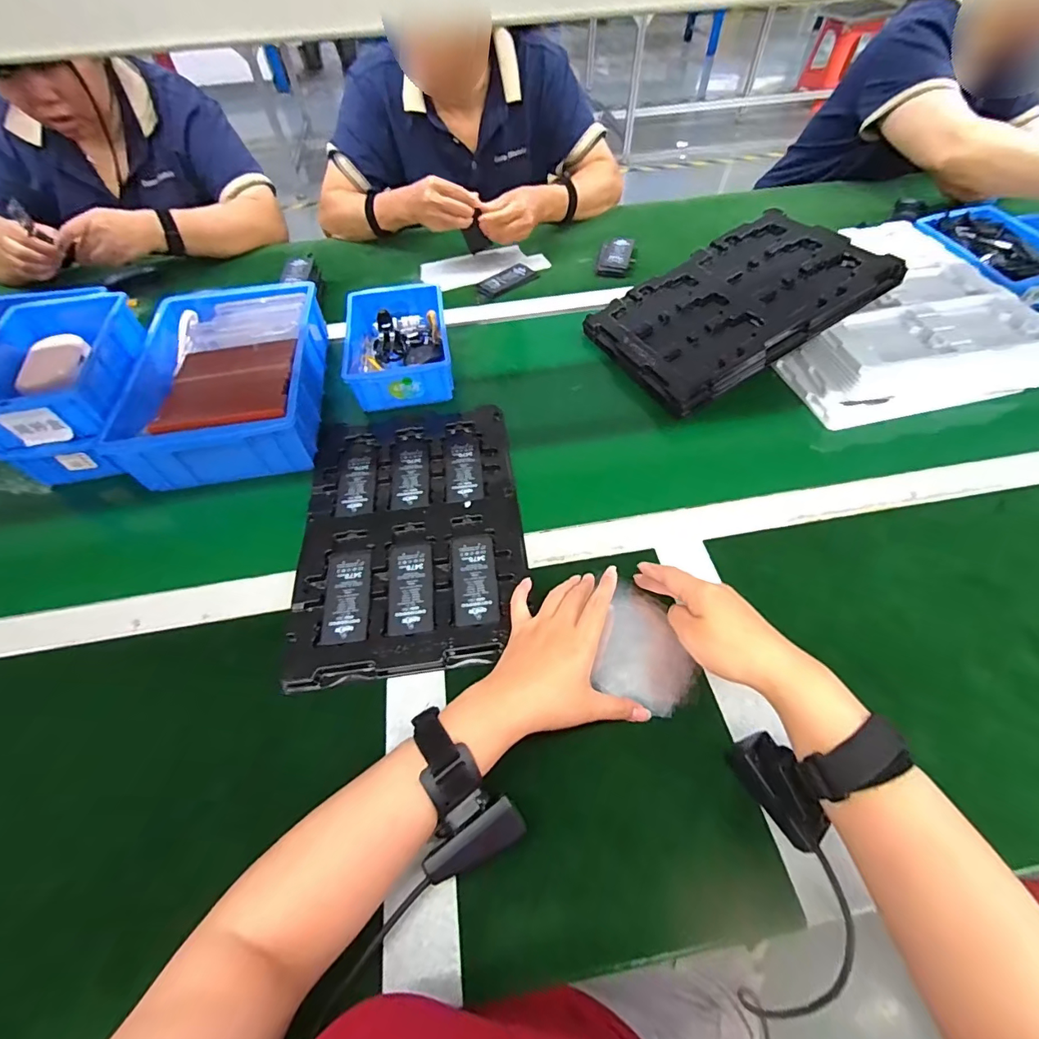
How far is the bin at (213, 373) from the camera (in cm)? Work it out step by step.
Opposite edges: (106, 426), (320, 424)
Real size ≈ 27.9 cm
Size in the image = sqrt((320 - 106)^2 + (426 - 424)^2) = 214 px
Focal length ≈ 470 px
Distance = focal length * real size / size in the image = 470 * 27.9 / 214 = 61.3 cm
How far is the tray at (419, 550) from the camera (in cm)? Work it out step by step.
Opposite edges: (404, 415), (404, 676)
Real size ≈ 29.1 cm
Size in the image = 676 - 415 = 261 px
Distance = focal length * real size / size in the image = 470 * 29.1 / 261 = 52.4 cm
